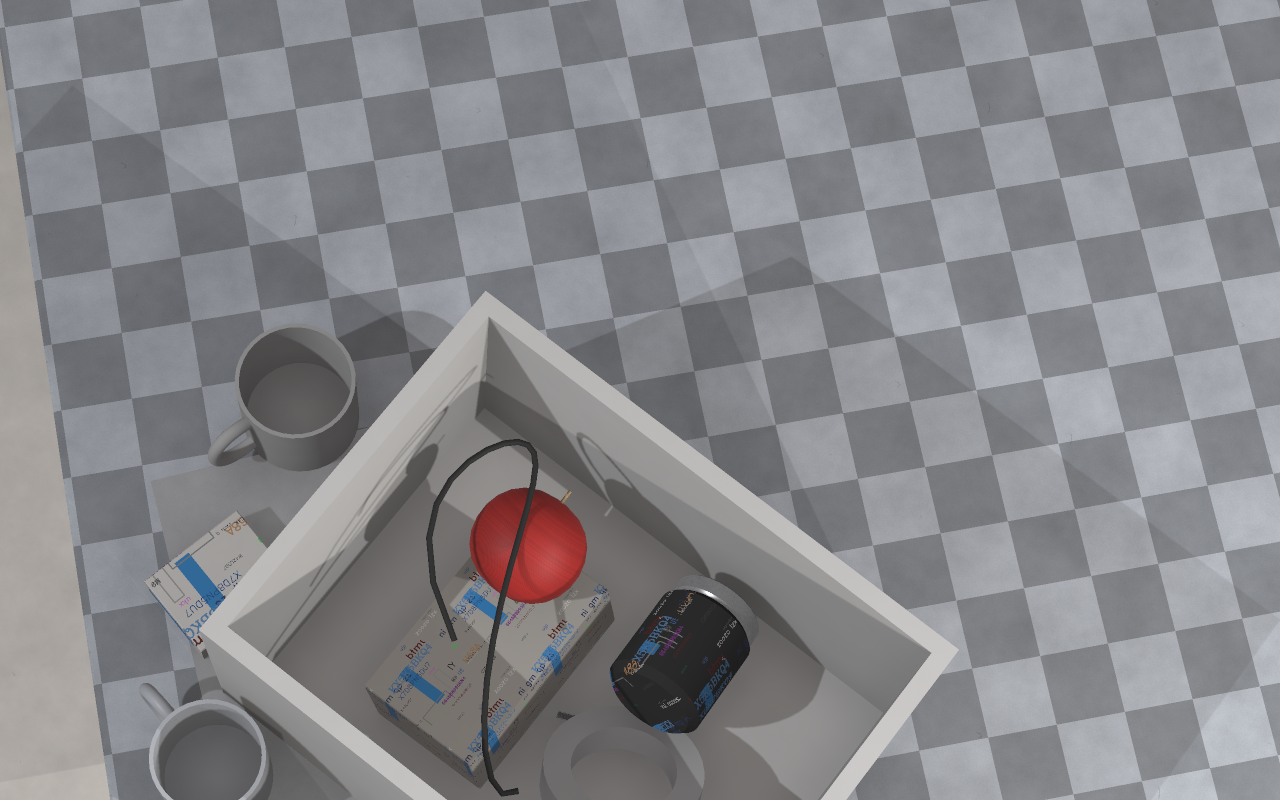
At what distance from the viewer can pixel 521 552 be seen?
6.414ft

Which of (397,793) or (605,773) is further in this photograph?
(605,773)

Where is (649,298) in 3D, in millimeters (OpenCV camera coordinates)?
(7, -78, 2178)

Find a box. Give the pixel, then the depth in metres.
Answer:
(205, 575), 2.066 metres

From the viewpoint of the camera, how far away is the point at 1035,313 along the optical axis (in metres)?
2.195

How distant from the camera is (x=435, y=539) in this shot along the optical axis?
6.921 ft

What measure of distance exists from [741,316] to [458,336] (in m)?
0.321

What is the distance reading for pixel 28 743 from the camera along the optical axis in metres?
2.969

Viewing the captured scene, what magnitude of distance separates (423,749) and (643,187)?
0.468 meters

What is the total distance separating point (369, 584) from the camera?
2097mm

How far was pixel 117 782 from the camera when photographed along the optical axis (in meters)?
2.046

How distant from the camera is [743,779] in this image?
2073 mm

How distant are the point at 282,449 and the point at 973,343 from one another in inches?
21.02

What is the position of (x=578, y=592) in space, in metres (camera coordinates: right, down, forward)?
(-0.044, 0.137, 2.024)

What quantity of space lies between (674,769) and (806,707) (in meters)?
0.121

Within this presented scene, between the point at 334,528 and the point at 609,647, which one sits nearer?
the point at 334,528

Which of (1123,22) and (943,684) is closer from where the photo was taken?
(943,684)

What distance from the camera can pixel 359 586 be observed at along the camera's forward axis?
82.51 inches
